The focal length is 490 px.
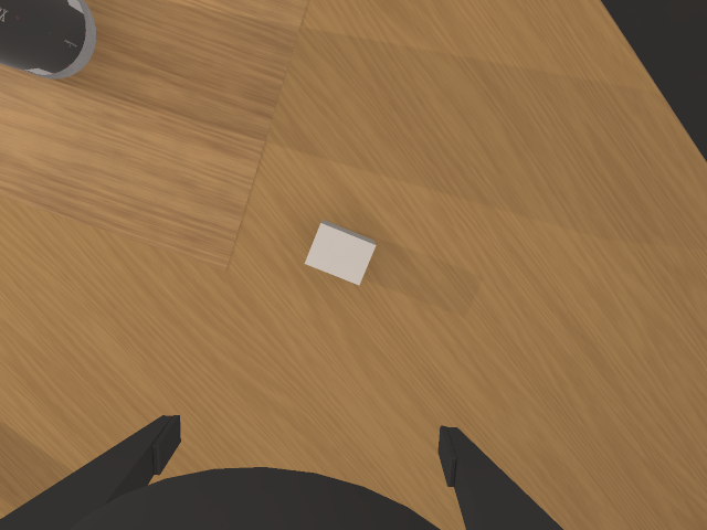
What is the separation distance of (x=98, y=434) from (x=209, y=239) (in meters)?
0.198

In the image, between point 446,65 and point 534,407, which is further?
point 534,407

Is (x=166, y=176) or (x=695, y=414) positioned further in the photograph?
(x=695, y=414)

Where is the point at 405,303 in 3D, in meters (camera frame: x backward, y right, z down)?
(-0.407, 0.043, 0.031)

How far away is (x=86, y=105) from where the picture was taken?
1.236ft

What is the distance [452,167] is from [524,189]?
0.198ft

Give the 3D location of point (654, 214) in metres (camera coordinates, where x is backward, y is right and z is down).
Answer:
(-0.396, 0.242, -0.040)

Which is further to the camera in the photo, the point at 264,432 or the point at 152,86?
the point at 264,432

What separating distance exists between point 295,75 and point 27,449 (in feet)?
1.277

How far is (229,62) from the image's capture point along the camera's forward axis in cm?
37.2

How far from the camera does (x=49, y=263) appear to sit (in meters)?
0.398

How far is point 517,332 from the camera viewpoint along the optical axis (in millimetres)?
412

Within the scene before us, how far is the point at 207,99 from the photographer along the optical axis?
1.237ft

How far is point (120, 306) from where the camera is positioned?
15.94 inches

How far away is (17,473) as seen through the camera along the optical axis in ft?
1.410

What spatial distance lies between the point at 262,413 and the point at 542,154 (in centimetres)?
31.4

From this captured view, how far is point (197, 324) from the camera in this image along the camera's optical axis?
0.408m
